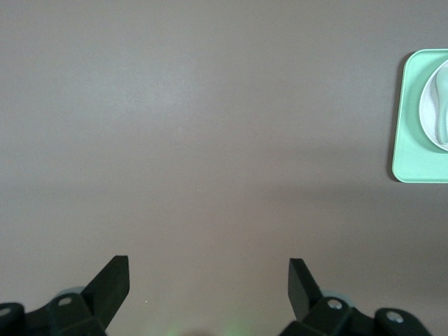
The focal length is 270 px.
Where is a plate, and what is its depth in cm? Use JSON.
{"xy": [428, 110], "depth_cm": 53.8}
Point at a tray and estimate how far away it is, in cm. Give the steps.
Pixel: (418, 162)
Edges: (419, 50), (419, 182)
Size in pixels = 182 - 50 = 132 px
True size ≈ 26.6 cm
Distance from the camera = focal length · true size / size in pixels = 270 · 26.6 / 132 = 54.4 cm
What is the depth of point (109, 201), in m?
0.62
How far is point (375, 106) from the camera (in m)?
0.56
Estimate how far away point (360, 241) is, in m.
0.61
